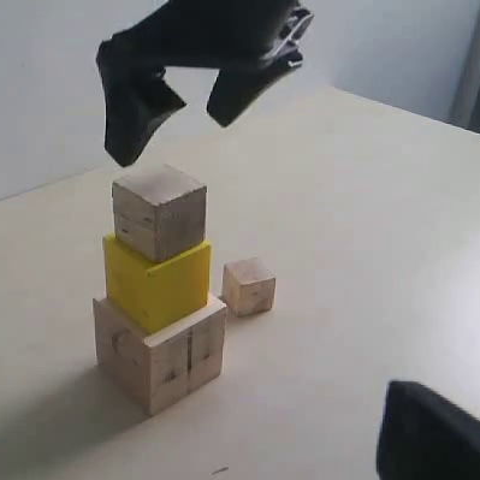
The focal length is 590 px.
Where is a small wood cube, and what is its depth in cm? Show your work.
Pixel: (159, 203)
Opposite edges: (157, 168), (163, 260)
Size in pixels = sqrt((163 - 157)^2 + (260 - 168)^2) = 92 px
Real size: about 6.8 cm
Depth = focal length * real size / size in pixels = 590 * 6.8 / 92 = 43.6 cm
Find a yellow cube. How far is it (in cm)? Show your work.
Pixel: (156, 294)
Opposite edges: (106, 282), (209, 288)
Size in pixels = sqrt((209 - 106)^2 + (288 - 282)^2) = 103 px
Real size: about 8.2 cm
Depth = focal length * real size / size in pixels = 590 * 8.2 / 103 = 47.0 cm
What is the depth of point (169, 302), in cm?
44.6
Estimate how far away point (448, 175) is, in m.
0.827
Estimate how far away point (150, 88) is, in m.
0.367
